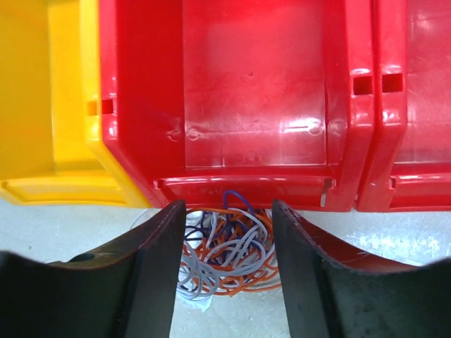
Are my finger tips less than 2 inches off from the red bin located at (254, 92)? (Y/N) N.
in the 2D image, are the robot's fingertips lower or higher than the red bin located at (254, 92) Lower.
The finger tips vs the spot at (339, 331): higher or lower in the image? Higher.
